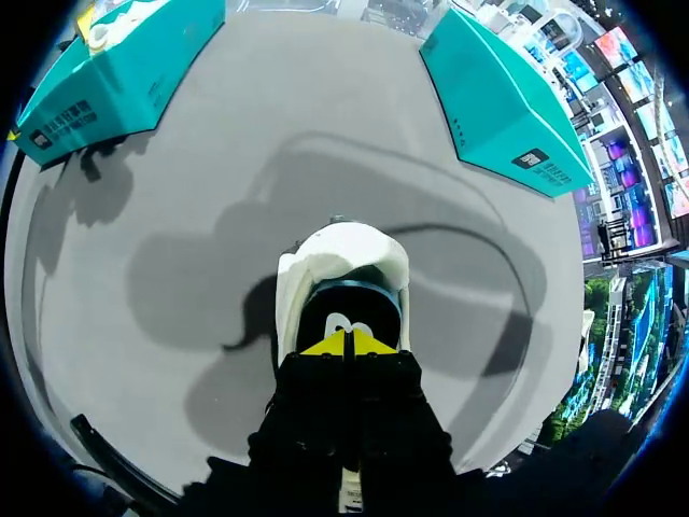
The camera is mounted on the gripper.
The tongue at [339, 321] appears at a camera distance of 11.8 cm.
The distance from the camera to the surface at [448, 73] comes out to 26.8 cm.
The distance from the camera to the surface at [331, 97] is 24.4 cm.
In the real scene, the tongue at [339, 321] and the surface at [437, 294] are separated by 16.1 cm, point to point.
